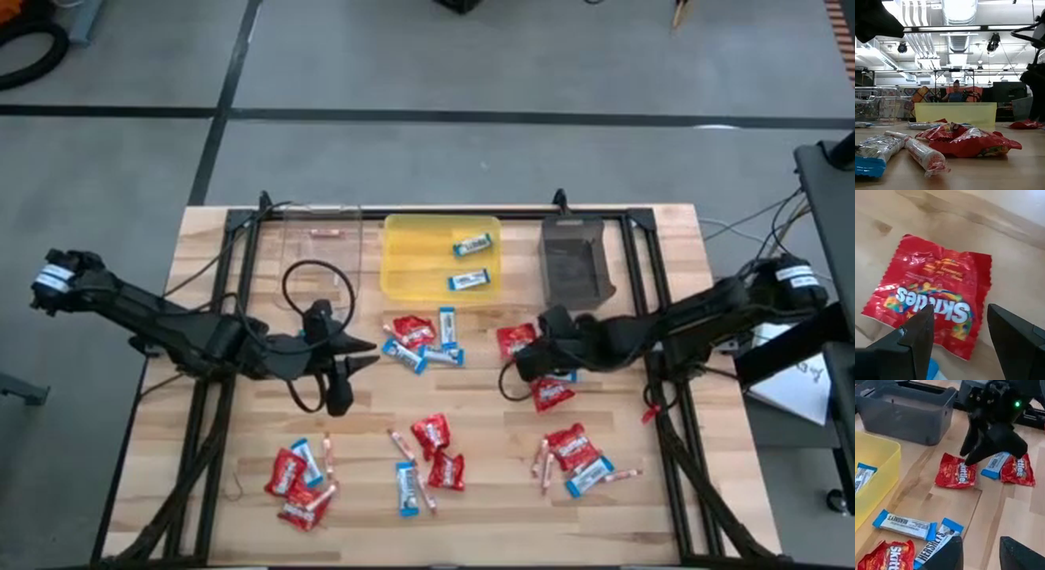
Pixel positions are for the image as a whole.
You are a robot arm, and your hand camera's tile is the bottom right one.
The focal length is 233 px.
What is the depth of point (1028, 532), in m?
0.368
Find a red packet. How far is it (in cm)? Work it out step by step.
Pixel: (882, 567)
Edge pixels: (856, 568), (914, 566)
Apparent size = √((914 - 856)² + (568 - 566)²) = 58 px
Real size ≈ 7.1 cm
Depth = focal length · real size / apparent size = 233 · 7.1 / 58 = 28.5 cm
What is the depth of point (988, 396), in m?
0.357
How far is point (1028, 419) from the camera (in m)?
0.596
